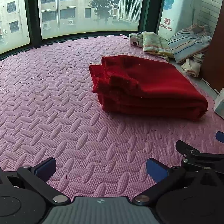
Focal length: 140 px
| depth at pixel [104, 144] | 227 mm |
| range to the pink mat near [35, 108] | 268 mm |
| pixel [75, 118] camera depth | 261 mm |
| sensor-to-pixel [167, 55] distance | 515 mm |
| true distance the pink mat near [35, 108] to pixel [154, 35] | 572 mm |
| range to pixel [154, 35] | 554 mm |
| pixel [129, 152] depth | 220 mm |
